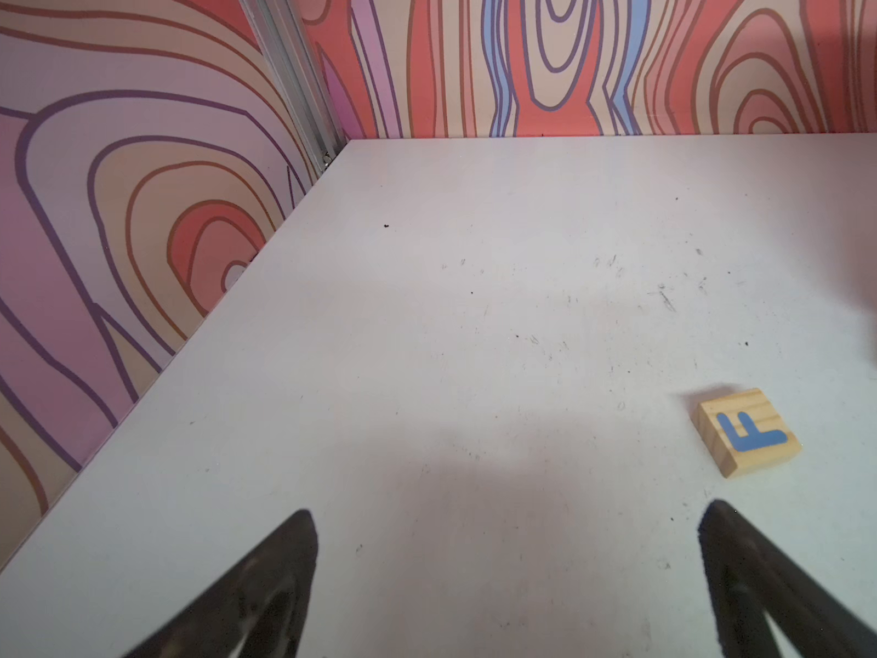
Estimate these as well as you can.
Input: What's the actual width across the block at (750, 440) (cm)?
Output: roughly 3.3 centimetres
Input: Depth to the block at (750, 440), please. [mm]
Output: roughly 156 millimetres
